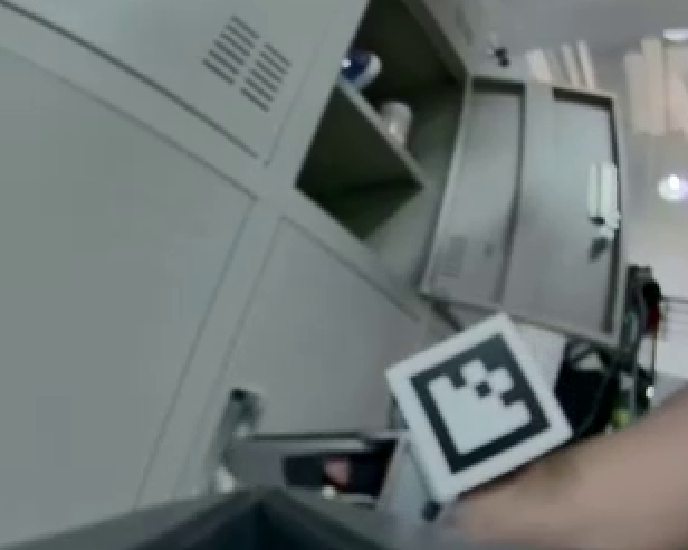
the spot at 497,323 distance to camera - 17 cm.
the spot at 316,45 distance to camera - 31 cm.
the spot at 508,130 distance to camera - 53 cm.
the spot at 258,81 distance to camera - 26 cm.
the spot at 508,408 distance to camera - 15 cm.
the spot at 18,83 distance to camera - 13 cm.
